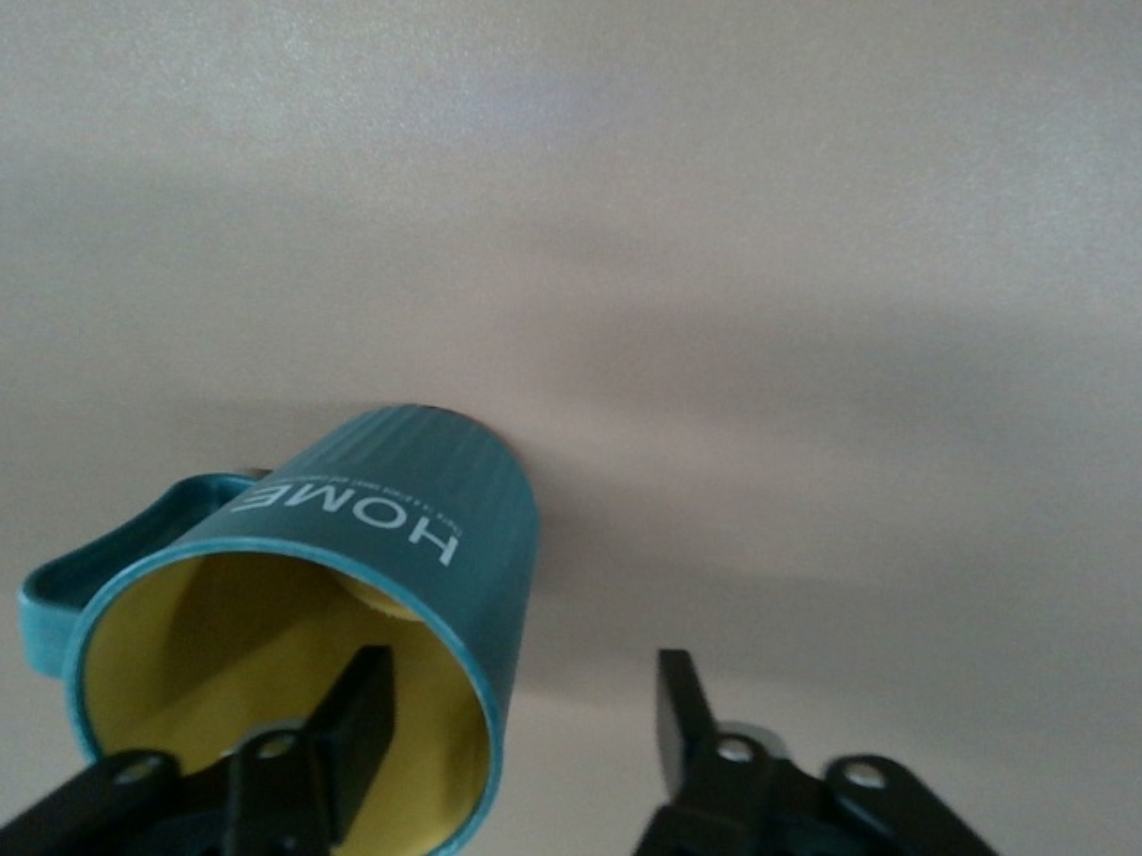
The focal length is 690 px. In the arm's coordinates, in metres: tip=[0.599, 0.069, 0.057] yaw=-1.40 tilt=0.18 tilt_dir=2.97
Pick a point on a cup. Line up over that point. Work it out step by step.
Cup: pixel (384, 509)
Where the gripper would land: (530, 682)
Offset right in the image ≈ -0.025 m
Offset up in the image ≈ 0.050 m
Image right, in the arm's axes = (cos(yaw), sin(yaw)) = (cos(-1.40), sin(-1.40)) = (0.170, -0.985)
Image up, in the arm's axes = (-sin(yaw), cos(yaw)) = (0.985, 0.170)
Move = offset right * image right + offset up * image up = -0.025 * (0.170, -0.985) + 0.050 * (0.985, 0.170) = (0.045, 0.033) m
Target = tip + move = (0.599, 0.069) + (0.045, 0.033) = (0.644, 0.102) m
Length of the move = sqrt(0.045^2 + 0.033^2) = 0.056 m
Lined up before the move (within 0.02 m)? 0.056 >= 0.02, so no
